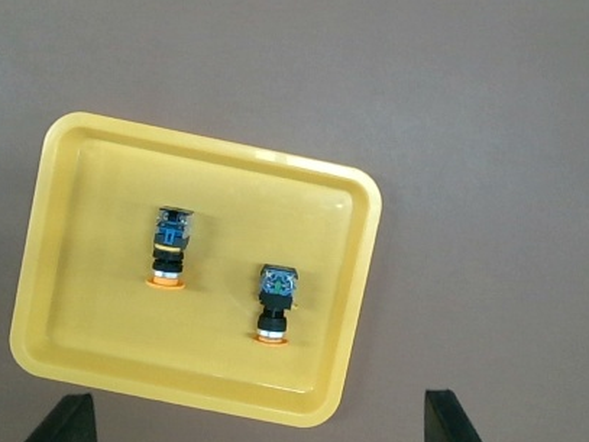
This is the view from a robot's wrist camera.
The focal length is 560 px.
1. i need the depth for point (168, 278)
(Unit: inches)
21 in, roughly.
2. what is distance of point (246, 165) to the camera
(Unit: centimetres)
I'd estimate 56 cm.
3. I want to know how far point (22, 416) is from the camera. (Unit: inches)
Looks like 23 in.
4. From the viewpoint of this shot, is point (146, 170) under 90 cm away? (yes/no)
yes
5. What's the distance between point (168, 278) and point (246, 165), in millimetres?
Straight line: 134 mm.
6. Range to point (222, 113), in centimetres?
That's 56 cm.
